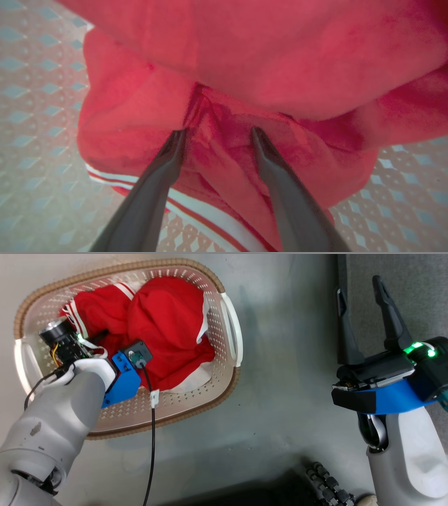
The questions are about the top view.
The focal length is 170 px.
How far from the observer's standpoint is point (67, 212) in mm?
105

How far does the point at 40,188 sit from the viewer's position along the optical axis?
0.319 ft

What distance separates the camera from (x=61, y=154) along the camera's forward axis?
0.363ft

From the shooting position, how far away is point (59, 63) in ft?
0.335

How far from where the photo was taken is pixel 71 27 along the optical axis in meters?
0.103

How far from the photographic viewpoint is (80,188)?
4.58 inches

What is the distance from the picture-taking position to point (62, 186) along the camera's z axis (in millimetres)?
108

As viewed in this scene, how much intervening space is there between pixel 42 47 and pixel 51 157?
0.067 metres

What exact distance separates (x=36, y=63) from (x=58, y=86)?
1.8cm

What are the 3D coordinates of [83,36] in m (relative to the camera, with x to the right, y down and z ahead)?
(-0.094, -0.056, 0.111)

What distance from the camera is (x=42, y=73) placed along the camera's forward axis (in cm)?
9.5

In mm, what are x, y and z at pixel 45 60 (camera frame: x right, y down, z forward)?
(-104, -35, 94)

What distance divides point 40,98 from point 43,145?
0.029 metres

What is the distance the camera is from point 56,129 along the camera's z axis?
108mm

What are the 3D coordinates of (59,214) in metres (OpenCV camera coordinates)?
(-0.103, 0.059, 0.101)

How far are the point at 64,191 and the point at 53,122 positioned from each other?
0.045m

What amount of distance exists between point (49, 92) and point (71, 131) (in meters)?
0.030
